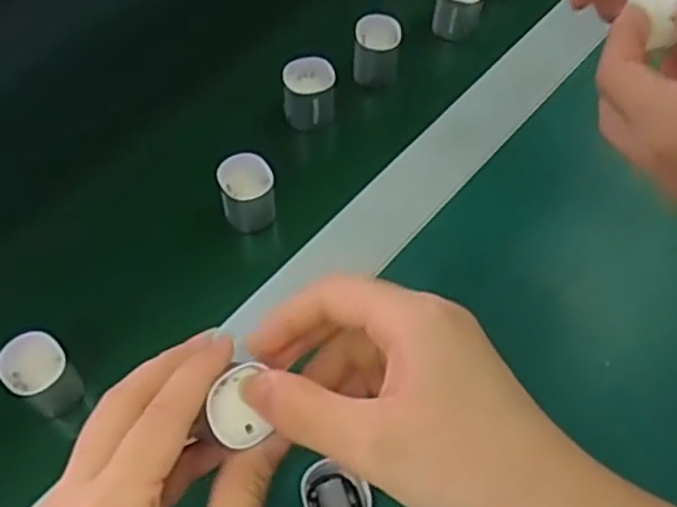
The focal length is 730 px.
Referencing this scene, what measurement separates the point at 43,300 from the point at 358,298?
27.3 centimetres

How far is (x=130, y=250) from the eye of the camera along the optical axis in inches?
18.74

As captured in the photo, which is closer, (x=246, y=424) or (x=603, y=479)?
(x=603, y=479)

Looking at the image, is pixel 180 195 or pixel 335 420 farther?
pixel 180 195

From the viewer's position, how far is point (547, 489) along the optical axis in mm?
226

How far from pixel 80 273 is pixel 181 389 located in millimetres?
248

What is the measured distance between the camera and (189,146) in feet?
1.67

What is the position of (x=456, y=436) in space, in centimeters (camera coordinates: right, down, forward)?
(3.6, 5.5, 22.3)

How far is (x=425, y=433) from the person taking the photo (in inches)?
8.80

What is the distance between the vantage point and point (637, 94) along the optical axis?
263 mm

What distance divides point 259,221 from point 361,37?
0.14 meters

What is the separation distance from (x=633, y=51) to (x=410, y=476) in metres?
0.19

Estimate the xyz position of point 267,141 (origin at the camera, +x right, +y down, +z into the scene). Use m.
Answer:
(-0.048, -0.077, 0.500)

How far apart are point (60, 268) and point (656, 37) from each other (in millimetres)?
363

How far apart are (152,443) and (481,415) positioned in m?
0.10

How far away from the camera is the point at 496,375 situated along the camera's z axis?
24.4 centimetres

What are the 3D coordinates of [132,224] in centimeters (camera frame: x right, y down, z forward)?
(-13.6, -1.9, 48.6)

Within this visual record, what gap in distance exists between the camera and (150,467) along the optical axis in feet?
0.75

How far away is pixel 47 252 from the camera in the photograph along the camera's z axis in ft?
1.55

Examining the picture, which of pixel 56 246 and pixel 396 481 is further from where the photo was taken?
pixel 56 246

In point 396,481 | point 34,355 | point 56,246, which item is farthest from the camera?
point 56,246

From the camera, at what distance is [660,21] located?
0.30 meters

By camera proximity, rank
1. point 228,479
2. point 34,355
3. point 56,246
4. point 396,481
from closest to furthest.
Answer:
point 396,481 → point 228,479 → point 34,355 → point 56,246
